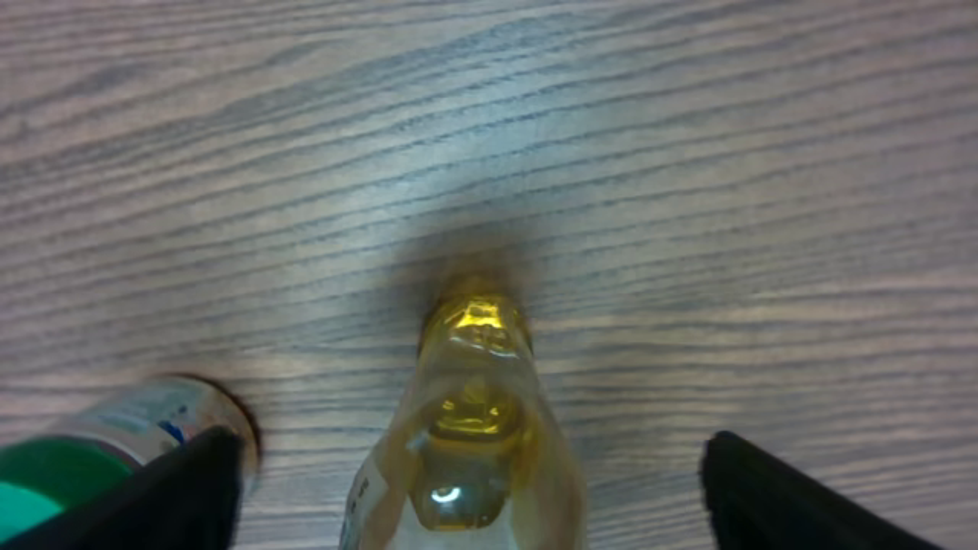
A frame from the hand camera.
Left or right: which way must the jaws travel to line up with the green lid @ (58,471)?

left

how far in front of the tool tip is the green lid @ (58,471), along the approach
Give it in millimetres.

approximately 25 mm

